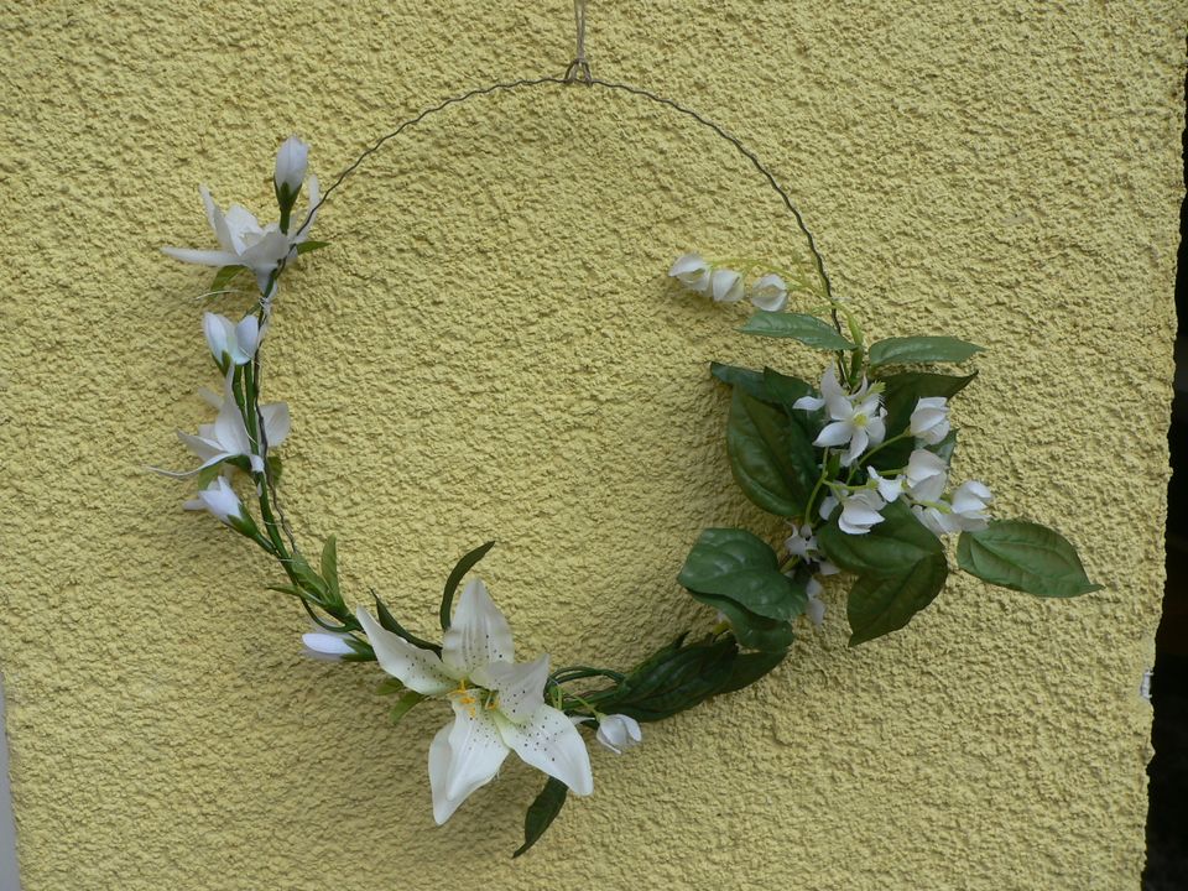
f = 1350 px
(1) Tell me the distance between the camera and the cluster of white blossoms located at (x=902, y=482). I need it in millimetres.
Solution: 621 millimeters.
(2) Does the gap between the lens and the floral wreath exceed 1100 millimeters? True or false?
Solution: False.
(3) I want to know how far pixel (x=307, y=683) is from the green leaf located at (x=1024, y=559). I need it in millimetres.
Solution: 354 millimeters.
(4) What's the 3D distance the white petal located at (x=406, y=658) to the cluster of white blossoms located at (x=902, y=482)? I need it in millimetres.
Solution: 242 millimeters.
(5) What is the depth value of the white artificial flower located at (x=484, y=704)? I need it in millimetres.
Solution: 619 millimeters.
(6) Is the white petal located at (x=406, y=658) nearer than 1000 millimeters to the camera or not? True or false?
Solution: True.
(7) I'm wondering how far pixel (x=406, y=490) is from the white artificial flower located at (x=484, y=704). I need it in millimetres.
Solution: 118 millimeters.
